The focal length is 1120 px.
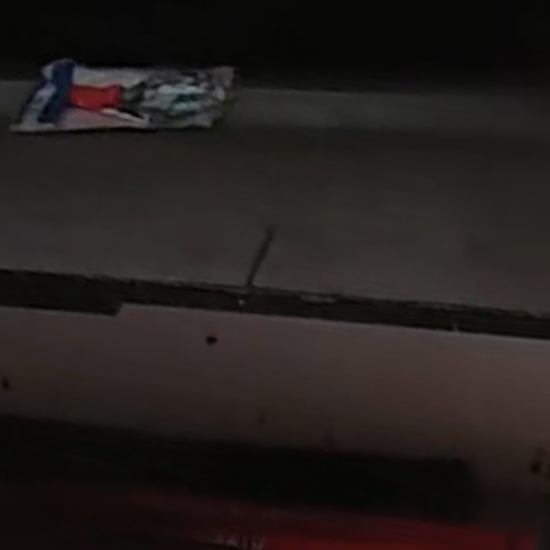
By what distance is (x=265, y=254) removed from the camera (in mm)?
542

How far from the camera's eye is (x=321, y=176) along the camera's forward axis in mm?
594

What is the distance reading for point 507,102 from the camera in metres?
0.622

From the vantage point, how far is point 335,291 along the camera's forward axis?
0.521 m

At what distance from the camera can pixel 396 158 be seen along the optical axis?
0.598 m

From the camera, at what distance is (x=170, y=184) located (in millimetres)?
601

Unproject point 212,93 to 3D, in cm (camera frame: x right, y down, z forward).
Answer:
(-3.7, -10.7, 67.5)

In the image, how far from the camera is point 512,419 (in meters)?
0.728

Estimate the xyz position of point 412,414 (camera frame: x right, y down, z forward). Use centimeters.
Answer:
(9.1, 9.2, 73.6)

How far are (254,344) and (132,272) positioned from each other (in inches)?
8.52

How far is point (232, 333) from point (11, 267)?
218 mm

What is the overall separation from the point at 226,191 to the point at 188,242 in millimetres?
48

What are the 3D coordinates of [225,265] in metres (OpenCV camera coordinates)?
(-0.024, -0.005, 0.536)

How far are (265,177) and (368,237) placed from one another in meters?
0.079

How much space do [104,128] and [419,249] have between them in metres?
0.218

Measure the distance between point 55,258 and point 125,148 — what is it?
0.110 meters

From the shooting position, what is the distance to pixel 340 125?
2.087 feet

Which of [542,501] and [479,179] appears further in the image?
[542,501]

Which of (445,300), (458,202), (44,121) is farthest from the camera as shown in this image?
(44,121)

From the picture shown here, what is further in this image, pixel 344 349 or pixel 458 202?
pixel 344 349

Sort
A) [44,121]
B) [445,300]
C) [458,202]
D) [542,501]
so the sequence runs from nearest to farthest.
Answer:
[445,300] < [458,202] < [44,121] < [542,501]

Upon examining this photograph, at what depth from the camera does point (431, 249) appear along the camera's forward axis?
1.752ft

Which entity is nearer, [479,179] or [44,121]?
[479,179]
